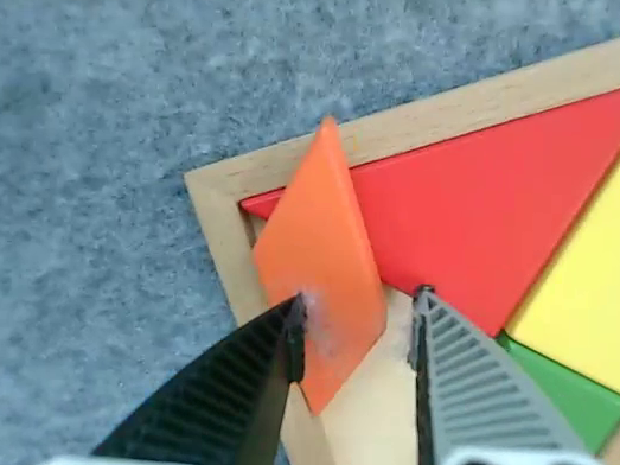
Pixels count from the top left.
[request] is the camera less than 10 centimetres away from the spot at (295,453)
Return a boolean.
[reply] False
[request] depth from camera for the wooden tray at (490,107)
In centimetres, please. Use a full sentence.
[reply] By my estimate, the wooden tray at (490,107) is 11.1 centimetres from the camera.
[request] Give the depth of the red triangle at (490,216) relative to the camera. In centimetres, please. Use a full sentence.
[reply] Along the camera's viewing axis, the red triangle at (490,216) is 11.7 centimetres out.
